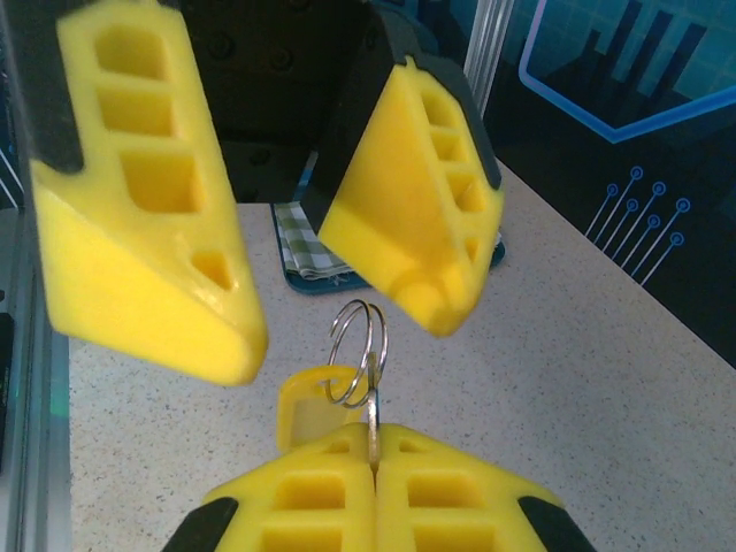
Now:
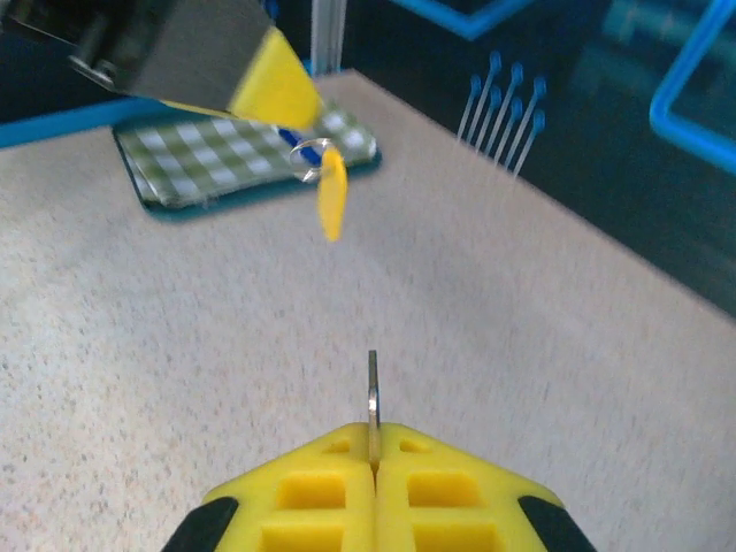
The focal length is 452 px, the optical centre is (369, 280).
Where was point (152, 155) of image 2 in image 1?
[298, 228]
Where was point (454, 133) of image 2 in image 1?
[581, 233]
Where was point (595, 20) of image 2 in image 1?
out of view
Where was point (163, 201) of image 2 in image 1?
[302, 273]
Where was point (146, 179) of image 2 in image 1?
[291, 250]
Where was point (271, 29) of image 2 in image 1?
moved
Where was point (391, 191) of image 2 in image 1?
[508, 288]
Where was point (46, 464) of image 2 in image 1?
[185, 501]
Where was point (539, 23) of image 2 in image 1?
[690, 146]
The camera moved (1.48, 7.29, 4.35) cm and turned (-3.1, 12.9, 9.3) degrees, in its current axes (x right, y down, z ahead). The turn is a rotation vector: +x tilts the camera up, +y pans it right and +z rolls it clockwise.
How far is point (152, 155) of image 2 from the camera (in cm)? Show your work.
Match in image 1: (298, 228)
Lens distortion: small
Corrected for the turn = (298, 228) rotated by (3.1, -12.9, -9.3) degrees = (177, 221)
Shift in y = 221 - 155 = 66 px
Pixels from centre = 221 - 280 = -59 px
Depth = (focal length * move down - pixels from centre * move ahead) / shift = (452 * 7.29 - (-59) * 4.35) / 66 = (3295.08 - (-256.65)) / 66 = 3551.73 / 66 = 53.8 cm
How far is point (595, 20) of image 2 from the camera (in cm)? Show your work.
Match in image 1: out of view, so can't triangulate
Depth by eye ~ 49.0 cm
